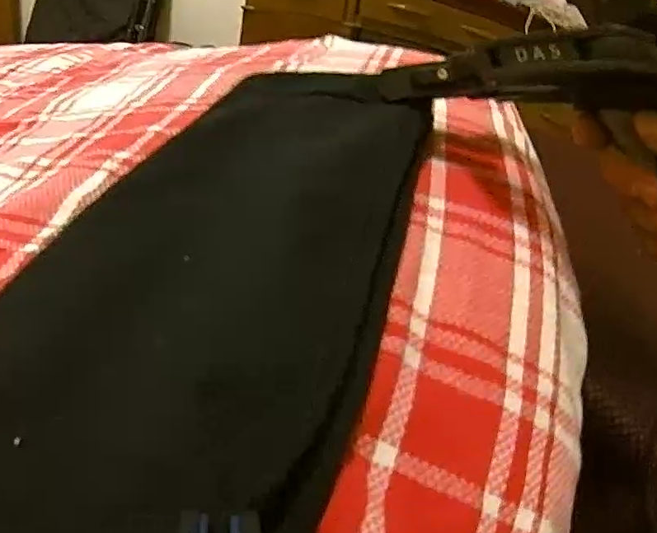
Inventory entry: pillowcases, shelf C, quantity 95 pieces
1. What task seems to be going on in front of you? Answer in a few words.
Handling or folding a dark cloth
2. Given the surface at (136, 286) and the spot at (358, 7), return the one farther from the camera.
spot at (358, 7)
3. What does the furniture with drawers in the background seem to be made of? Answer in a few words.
Brown wood
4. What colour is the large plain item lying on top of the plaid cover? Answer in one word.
Black
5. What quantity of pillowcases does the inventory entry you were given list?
The entry lists 95 pieces.
